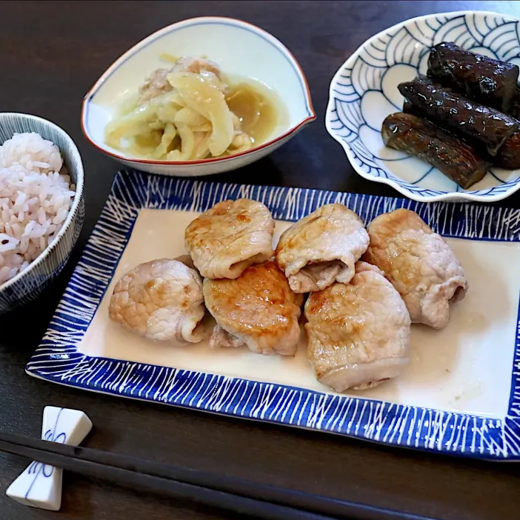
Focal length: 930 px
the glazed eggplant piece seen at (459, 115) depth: 44.8 cm
